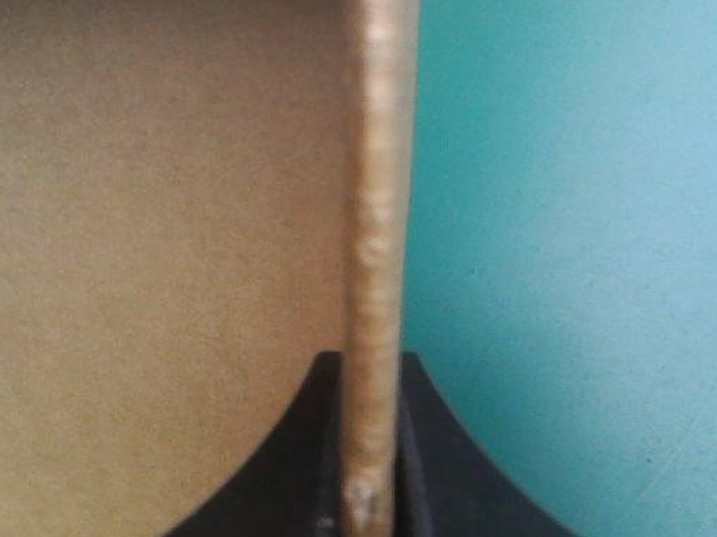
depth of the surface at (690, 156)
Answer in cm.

33.6

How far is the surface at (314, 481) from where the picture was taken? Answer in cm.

8.1

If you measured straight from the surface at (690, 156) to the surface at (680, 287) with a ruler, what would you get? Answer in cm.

6.6

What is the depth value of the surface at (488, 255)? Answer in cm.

35.3

